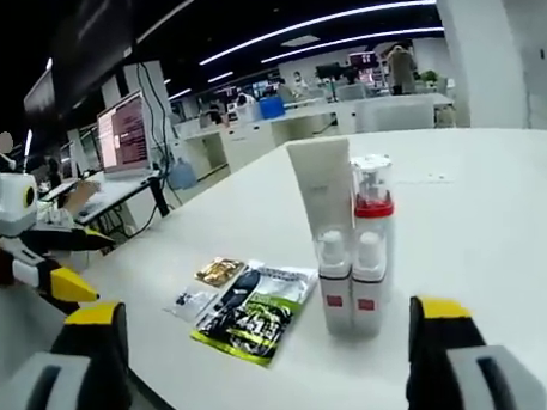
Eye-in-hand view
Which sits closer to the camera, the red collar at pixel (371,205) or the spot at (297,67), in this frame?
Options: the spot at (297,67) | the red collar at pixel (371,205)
the red collar at pixel (371,205)
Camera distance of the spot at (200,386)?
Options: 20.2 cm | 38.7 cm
20.2 cm
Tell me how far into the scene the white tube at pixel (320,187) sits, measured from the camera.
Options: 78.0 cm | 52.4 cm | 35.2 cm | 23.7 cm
23.7 cm
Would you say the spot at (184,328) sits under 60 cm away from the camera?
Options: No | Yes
Yes
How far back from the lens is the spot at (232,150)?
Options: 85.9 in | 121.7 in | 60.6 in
121.7 in
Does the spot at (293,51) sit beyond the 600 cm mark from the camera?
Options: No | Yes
No
